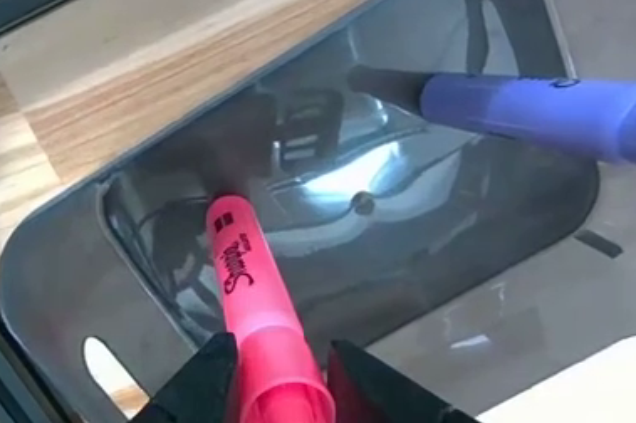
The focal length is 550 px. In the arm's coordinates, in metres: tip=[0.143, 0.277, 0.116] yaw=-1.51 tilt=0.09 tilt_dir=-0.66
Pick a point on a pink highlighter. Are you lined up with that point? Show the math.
Pink highlighter: pixel (287, 402)
Spot straight below the gripper: (291, 361)
Error right in the picture ≈ -0.002 m
Error up in the picture ≈ -0.002 m
Picture right, in the arm's axes = (cos(yaw), sin(yaw)) = (cos(-1.51), sin(-1.51)) = (0.061, -0.998)
Picture up, in the arm's axes = (-sin(yaw), cos(yaw)) = (0.998, 0.061)
Move = error right * picture right + error up * picture up = -0.002 * (0.061, -0.998) + (-0.002) * (0.998, 0.061) = (-0.002, 0.002) m
New position = tip + move = (0.143, 0.277) + (-0.002, 0.002) = (0.141, 0.279) m
Length of the move = sqrt((-0.002)^2 + 0.002^2) = 0.003 m
Lined up (within 0.02 m)? 0.003 < 0.02, so yes
